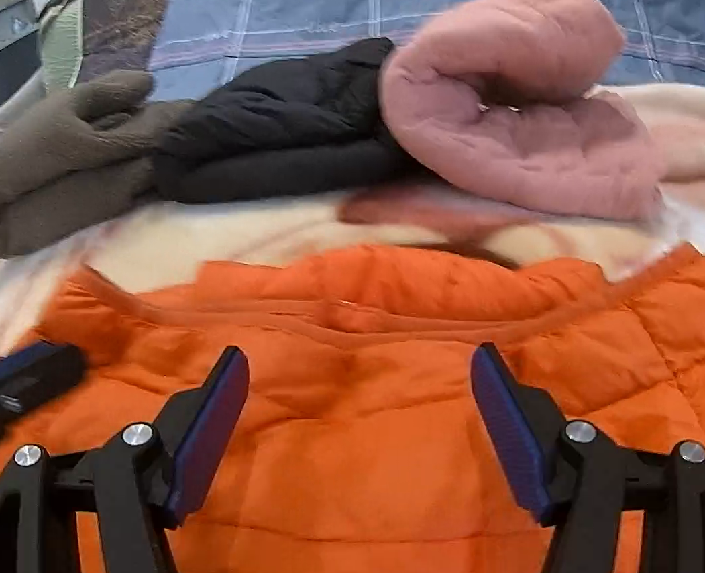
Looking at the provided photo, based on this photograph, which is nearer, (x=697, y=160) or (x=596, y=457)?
(x=596, y=457)

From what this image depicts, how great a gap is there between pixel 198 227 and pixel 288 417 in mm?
212

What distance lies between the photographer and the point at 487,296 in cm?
17.4

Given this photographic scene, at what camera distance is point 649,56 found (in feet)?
1.96

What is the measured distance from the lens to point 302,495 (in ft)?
0.39

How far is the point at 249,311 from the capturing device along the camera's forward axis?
188 millimetres

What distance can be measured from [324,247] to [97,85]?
1.114 ft

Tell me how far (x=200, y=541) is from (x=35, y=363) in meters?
0.09

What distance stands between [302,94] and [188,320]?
0.831ft

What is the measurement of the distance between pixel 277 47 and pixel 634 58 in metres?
0.79

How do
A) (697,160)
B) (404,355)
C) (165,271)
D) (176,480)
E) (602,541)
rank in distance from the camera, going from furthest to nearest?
(697,160)
(165,271)
(404,355)
(176,480)
(602,541)

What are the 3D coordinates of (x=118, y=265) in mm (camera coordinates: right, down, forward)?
(-188, -13, 292)

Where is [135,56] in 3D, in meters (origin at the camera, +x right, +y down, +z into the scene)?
(-0.621, -0.625, 0.899)

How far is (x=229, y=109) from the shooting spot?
309 millimetres

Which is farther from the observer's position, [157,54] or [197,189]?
[157,54]

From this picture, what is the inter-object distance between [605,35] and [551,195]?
0.436 ft

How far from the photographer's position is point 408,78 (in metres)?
0.26

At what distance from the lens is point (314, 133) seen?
0.999 feet

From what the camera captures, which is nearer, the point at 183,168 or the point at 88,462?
the point at 88,462

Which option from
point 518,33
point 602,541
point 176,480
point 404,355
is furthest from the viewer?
point 518,33

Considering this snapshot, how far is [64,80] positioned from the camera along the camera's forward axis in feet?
3.33

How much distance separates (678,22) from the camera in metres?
0.55

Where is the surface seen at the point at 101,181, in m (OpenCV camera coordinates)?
(-0.237, -0.092, 0.325)
